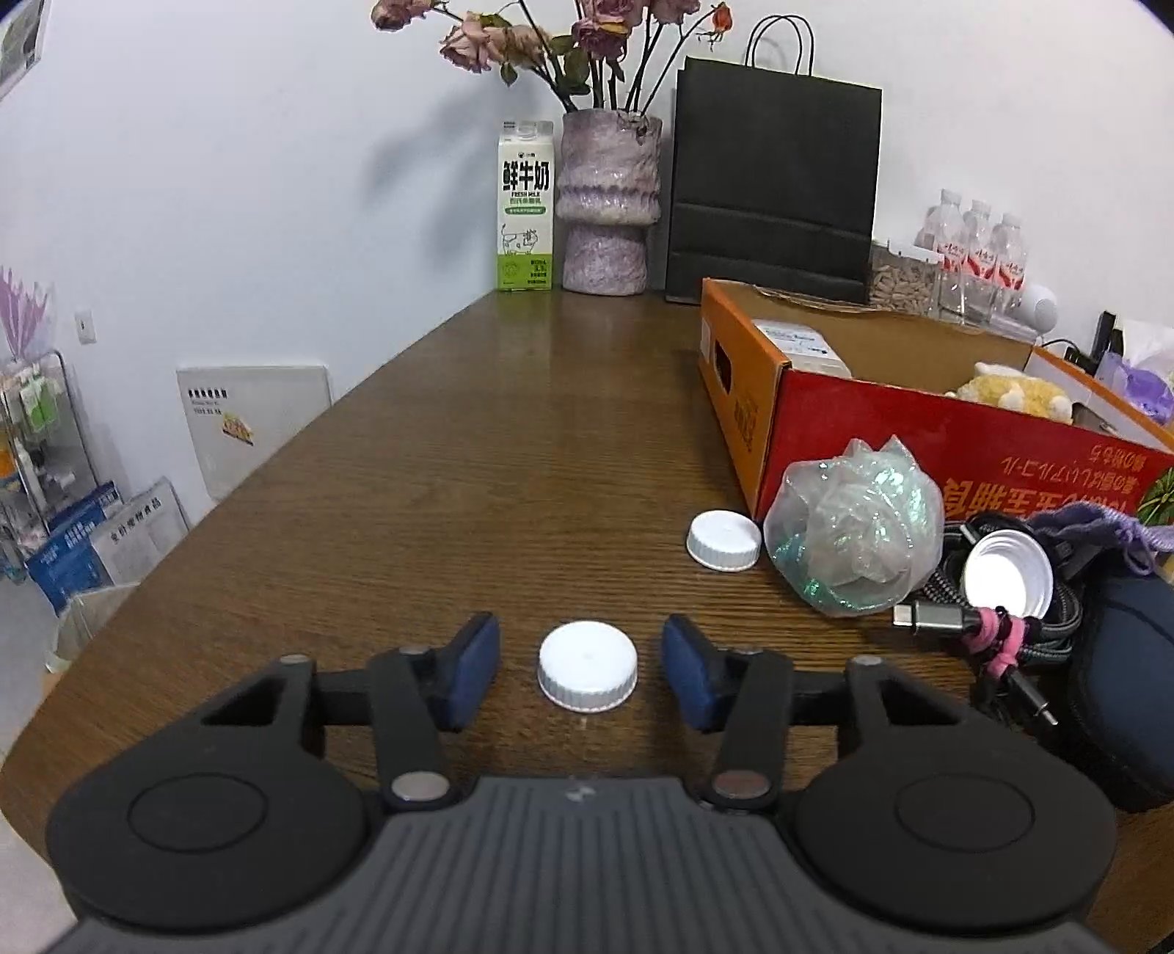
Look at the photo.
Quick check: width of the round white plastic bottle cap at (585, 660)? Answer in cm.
2.8cm.

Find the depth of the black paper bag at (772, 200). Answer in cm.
56.7cm.

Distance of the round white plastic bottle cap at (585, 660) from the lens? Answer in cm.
15.3cm.

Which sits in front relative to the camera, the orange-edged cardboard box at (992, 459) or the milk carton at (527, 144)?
The orange-edged cardboard box.

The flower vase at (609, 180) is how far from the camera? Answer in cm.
57.4cm.

